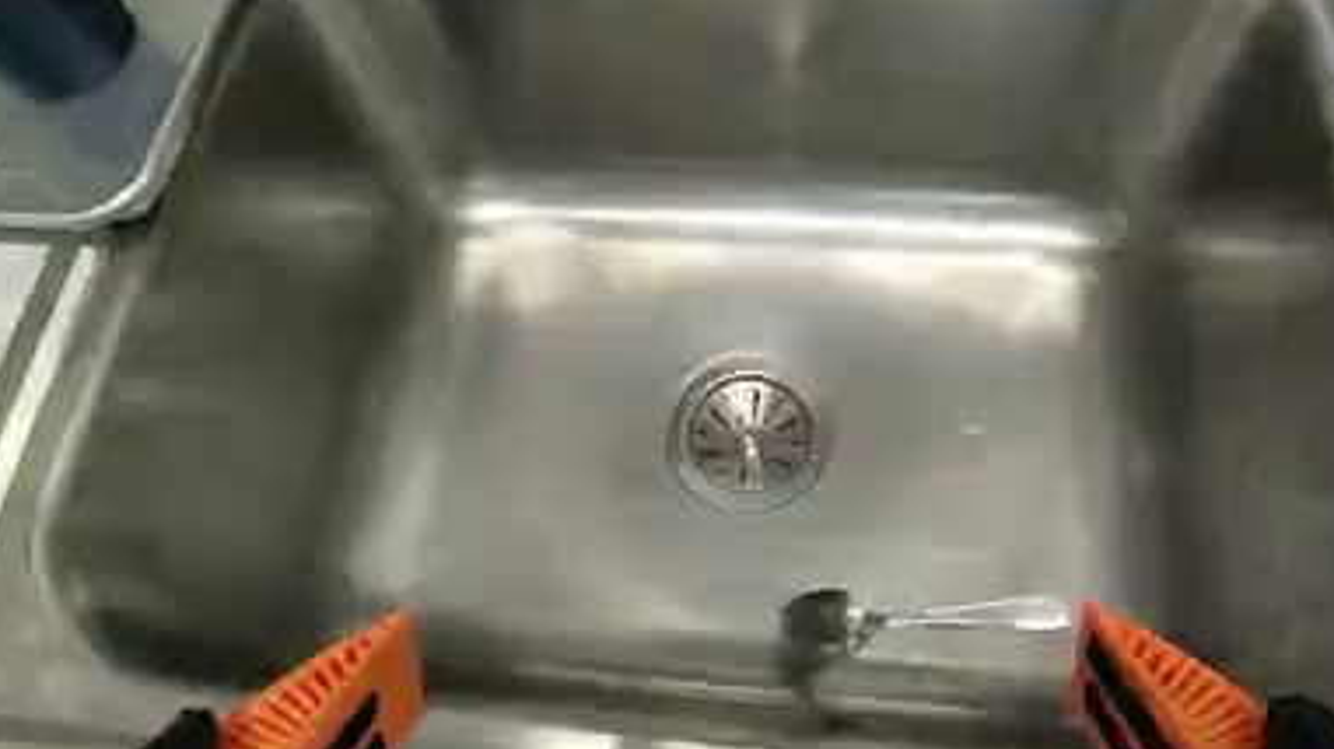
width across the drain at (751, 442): 11 centimeters.
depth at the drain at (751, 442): 57 centimeters.
